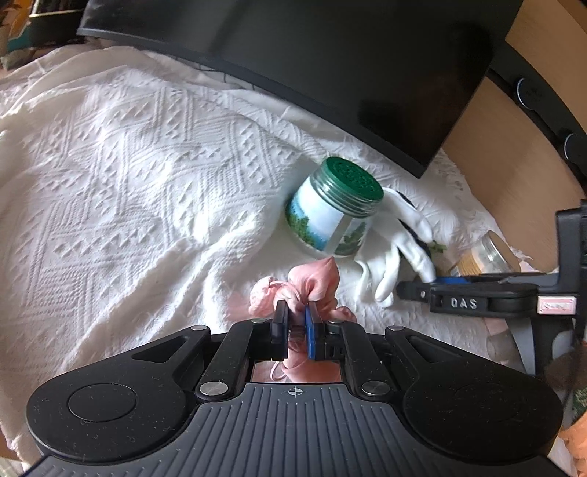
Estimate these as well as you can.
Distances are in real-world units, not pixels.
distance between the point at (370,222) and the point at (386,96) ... 0.17 m.
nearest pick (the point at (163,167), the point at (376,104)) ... The point at (163,167).
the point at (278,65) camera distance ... 0.30 m.
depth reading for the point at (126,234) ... 0.18 m.
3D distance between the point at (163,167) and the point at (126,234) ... 0.07 m.
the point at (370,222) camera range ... 0.24 m.
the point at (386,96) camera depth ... 0.29 m.
